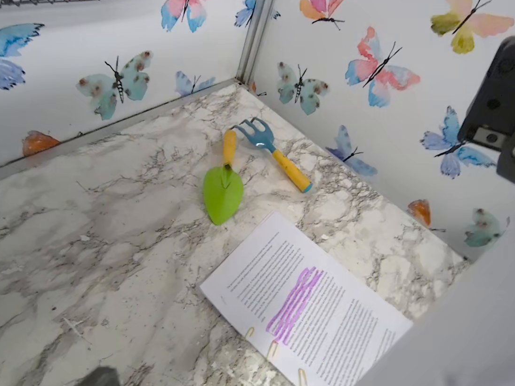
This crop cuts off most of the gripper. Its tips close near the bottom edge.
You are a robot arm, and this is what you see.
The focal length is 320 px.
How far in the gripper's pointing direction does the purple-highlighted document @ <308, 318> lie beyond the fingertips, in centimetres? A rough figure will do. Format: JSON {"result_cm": 28}
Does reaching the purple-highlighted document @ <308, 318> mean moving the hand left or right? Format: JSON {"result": "right"}
